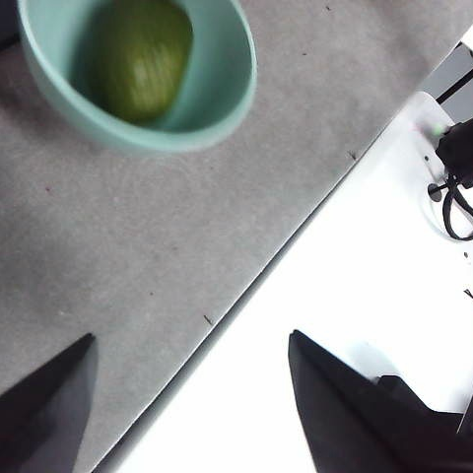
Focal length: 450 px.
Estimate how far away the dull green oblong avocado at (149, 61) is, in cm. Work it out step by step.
Actual size ≈ 4.9 cm
Endpoints: (98, 54), (185, 66)
Size in the image = √((185 - 98)² + (66 - 54)²) = 88 px
Depth = focal length · actual size / size in the image = 450 · 4.9 / 88 = 25.1 cm
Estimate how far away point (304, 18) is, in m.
0.439
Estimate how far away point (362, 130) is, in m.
0.435
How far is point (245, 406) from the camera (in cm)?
31.5
